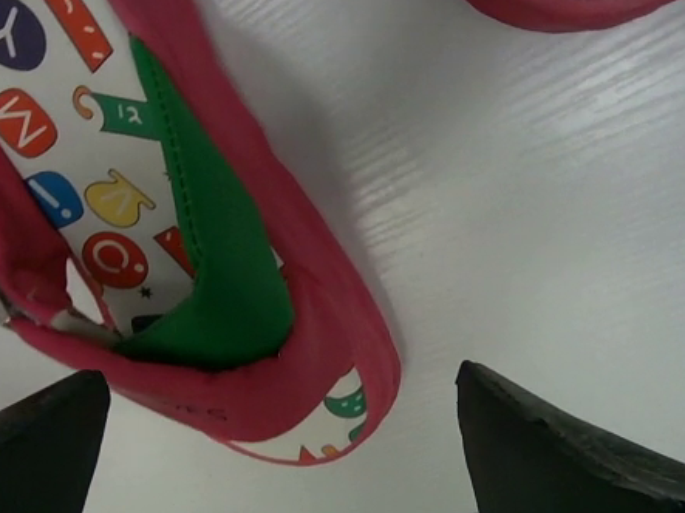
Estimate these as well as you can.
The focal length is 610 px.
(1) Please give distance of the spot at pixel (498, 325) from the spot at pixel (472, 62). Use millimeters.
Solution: ~107 mm
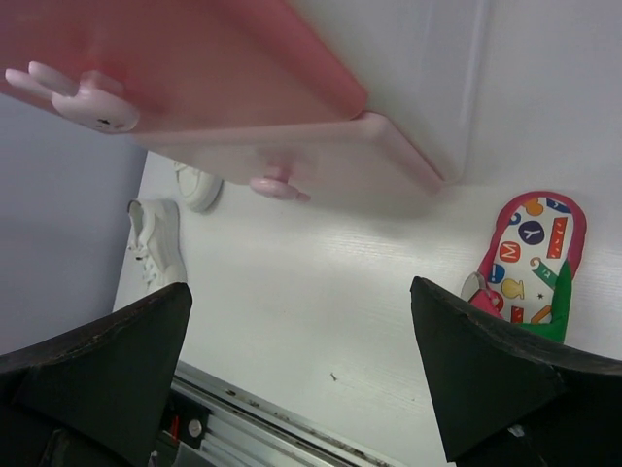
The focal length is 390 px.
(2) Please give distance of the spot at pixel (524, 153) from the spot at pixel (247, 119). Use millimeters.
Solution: ~344 mm
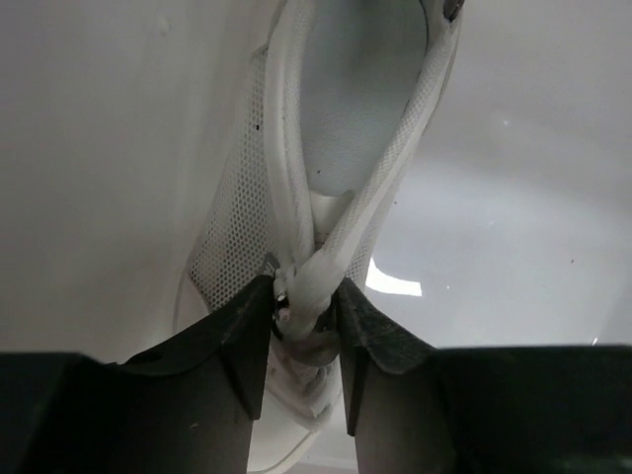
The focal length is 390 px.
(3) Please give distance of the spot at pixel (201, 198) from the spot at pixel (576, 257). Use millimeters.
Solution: ~221 mm
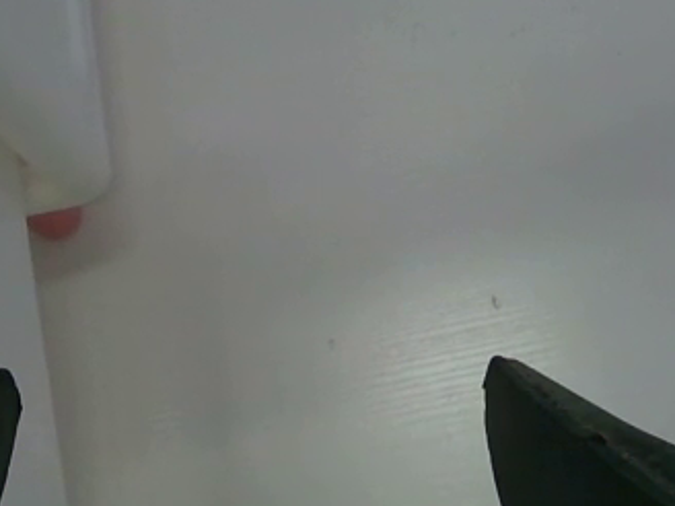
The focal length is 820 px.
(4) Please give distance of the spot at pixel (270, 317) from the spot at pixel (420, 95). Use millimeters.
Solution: ~158 mm
